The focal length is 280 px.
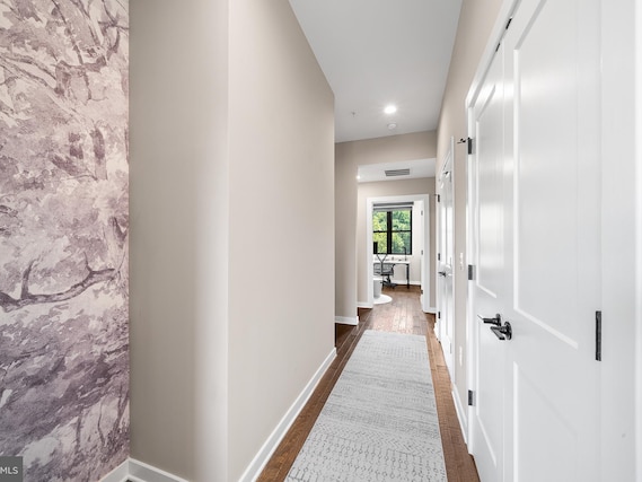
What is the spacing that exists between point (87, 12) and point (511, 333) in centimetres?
223

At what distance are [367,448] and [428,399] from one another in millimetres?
803

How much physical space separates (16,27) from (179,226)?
919mm

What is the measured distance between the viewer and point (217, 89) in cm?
127

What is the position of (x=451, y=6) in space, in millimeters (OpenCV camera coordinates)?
(876, -1586, 1968)

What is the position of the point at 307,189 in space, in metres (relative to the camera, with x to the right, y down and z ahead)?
(-0.12, -0.41, 2.26)

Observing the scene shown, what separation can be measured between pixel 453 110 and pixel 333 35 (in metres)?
1.14

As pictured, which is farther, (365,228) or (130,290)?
(365,228)

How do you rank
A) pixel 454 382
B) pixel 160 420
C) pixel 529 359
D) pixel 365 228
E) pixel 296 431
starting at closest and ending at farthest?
pixel 529 359 < pixel 160 420 < pixel 296 431 < pixel 454 382 < pixel 365 228

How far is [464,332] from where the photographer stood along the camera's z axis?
1938 mm

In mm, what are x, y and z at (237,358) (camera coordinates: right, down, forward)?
(-401, 557, 1323)

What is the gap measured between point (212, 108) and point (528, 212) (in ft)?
4.29

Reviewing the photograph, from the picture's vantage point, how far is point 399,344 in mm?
3418

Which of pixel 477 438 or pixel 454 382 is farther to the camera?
pixel 454 382

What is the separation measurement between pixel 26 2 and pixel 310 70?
1.76 m

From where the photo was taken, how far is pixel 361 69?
105 inches

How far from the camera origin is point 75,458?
3.94ft

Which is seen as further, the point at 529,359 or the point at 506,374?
the point at 506,374

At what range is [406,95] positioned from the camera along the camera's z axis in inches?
124

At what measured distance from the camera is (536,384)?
88cm

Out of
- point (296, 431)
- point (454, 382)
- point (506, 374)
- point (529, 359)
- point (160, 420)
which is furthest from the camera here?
point (454, 382)

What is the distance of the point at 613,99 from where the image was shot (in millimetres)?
529

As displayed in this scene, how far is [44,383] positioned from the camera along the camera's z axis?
3.61 ft
